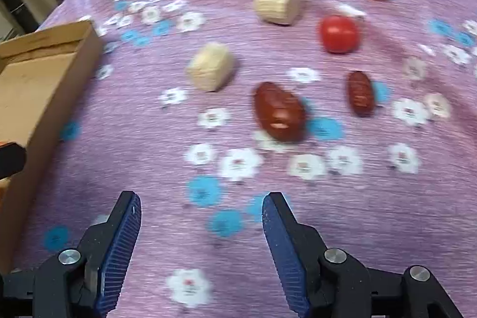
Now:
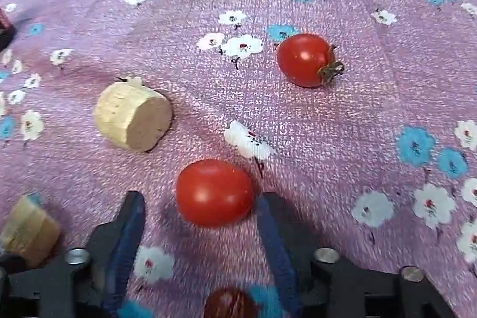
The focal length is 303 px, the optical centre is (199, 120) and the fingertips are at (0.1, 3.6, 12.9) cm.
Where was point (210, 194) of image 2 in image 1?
[338, 28]
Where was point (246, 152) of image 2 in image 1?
[352, 14]
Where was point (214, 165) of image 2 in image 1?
[337, 17]
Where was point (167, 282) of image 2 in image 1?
[320, 81]
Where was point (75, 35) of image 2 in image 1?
out of view
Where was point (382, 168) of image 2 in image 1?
[422, 35]
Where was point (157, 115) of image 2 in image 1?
[297, 2]
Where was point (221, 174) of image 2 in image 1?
[342, 21]
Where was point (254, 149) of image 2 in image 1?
[356, 12]
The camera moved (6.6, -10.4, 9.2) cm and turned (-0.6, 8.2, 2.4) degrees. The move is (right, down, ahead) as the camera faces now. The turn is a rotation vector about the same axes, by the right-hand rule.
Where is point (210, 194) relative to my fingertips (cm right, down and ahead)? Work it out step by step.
In image 1: (338, 28)
Lens distortion: too large to triangulate
Estimated depth ≈ 11.8 cm
Right of the camera = (x - centre x) · depth / focal length = (210 - 199) · 11.8 / 303 = 0.4 cm
Down from the camera = (y - centre y) · depth / focal length = (194 - 120) · 11.8 / 303 = 2.9 cm
From the fingertips = (right, down, depth) - fingertips = (0.4, 2.9, 11.8) - (0.1, 3.6, 12.9) = (0.3, -0.7, -1.1) cm
Is that point where the fingertips would close? yes
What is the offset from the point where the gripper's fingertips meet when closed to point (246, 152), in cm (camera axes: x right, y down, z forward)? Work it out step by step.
In image 1: (352, 14)
Lens distortion: too large to triangulate
Estimated depth ≈ 12.6 cm
Right of the camera = (x - centre x) · depth / focal length = (246 - 199) · 12.6 / 303 = 2.0 cm
Down from the camera = (y - centre y) · depth / focal length = (152 - 120) · 12.6 / 303 = 1.3 cm
From the fingertips = (right, down, depth) - fingertips = (2.0, 1.3, 12.6) - (0.1, 3.6, 12.9) = (1.9, -2.3, -0.3) cm
Is that point where the fingertips would close? no
